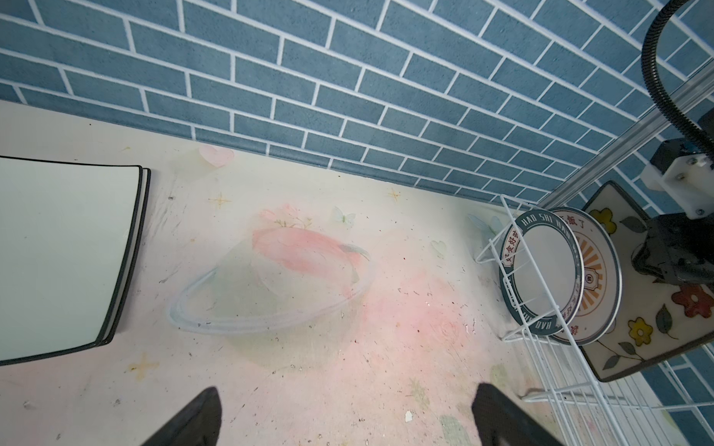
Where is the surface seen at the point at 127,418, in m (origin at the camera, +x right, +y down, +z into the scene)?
(-0.200, 0.158, 0.203)

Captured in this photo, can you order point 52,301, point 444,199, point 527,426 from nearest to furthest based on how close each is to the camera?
point 527,426, point 52,301, point 444,199

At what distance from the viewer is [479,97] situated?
0.500 metres

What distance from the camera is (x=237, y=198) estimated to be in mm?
390

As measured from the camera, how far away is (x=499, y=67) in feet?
1.535

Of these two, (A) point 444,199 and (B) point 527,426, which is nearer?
(B) point 527,426

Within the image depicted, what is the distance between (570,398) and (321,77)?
2.009 feet

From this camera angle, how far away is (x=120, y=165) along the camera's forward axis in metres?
0.349

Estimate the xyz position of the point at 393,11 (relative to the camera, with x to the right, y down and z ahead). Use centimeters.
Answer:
(4.9, -26.8, 38.3)

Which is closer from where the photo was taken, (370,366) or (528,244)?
(370,366)

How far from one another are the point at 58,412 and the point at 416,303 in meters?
0.399

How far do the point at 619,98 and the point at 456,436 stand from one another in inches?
26.25

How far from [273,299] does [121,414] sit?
0.536 feet

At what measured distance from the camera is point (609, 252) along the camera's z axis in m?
0.346

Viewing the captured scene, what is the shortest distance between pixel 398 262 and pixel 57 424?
40.9 centimetres

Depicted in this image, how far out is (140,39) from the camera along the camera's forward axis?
34.9cm

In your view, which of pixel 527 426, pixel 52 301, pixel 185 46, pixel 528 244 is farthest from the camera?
pixel 528 244

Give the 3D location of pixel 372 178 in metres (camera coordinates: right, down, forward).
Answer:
(0.029, -0.083, 0.554)

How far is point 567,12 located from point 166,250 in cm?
64.1

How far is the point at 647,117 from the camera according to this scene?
603mm

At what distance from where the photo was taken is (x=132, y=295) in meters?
0.260

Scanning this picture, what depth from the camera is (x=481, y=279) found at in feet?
1.612

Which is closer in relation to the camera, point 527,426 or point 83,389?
point 527,426
